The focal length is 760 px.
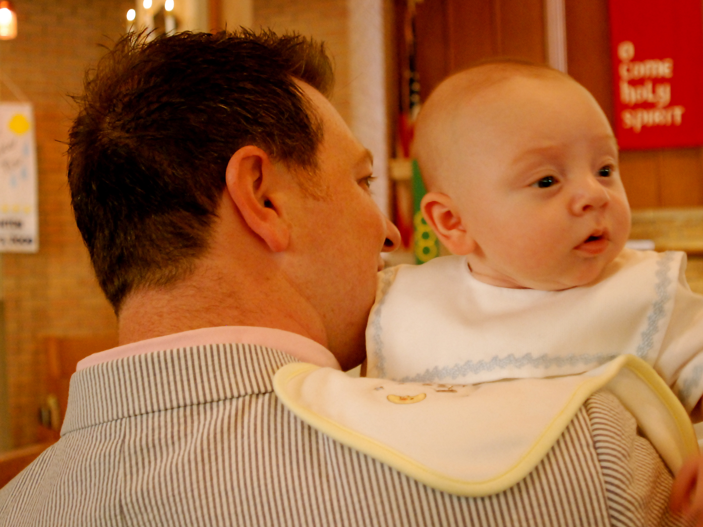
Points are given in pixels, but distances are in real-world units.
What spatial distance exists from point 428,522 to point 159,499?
9.1 inches

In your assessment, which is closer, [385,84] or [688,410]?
[688,410]

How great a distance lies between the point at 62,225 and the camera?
22.3 ft

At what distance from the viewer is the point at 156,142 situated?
841 millimetres

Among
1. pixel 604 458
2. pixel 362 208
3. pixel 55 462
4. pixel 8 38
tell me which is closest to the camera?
pixel 604 458

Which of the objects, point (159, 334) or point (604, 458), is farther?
point (159, 334)

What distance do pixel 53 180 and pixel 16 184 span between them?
40cm

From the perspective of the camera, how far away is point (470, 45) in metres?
7.52

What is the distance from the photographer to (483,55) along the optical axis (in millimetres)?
7805

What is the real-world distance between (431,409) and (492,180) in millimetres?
387

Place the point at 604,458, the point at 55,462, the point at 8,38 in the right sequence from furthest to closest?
the point at 8,38 → the point at 55,462 → the point at 604,458

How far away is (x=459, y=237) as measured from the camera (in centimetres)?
101

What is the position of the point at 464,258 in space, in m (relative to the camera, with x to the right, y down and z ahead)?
(0.16, -0.01, 1.08)

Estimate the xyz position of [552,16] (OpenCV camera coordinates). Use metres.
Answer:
(1.92, -2.36, 7.29)

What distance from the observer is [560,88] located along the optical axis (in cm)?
95

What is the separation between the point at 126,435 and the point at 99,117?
1.28 feet

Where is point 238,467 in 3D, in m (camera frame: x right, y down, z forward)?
(-0.10, 0.17, 0.64)

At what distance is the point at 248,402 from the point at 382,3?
700 centimetres

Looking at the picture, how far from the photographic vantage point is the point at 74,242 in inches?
266

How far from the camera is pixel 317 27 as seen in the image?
6400mm

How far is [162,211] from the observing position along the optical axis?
0.84 meters

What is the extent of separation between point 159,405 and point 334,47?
232 inches

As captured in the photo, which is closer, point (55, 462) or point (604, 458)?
point (604, 458)
